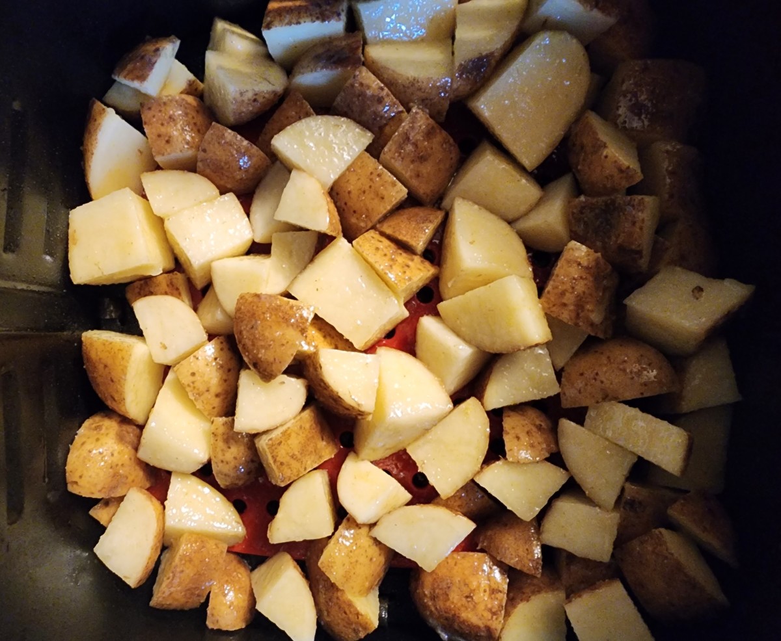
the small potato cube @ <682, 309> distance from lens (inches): 11.3
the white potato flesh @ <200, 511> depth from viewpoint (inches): 12.3
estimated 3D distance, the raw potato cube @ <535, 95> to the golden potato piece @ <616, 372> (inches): 3.5
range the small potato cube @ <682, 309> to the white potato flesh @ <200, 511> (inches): 6.5
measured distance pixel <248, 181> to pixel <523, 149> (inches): 3.6
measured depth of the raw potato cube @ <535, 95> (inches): 11.8
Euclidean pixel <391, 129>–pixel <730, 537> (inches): 6.4
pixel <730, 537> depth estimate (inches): 11.1
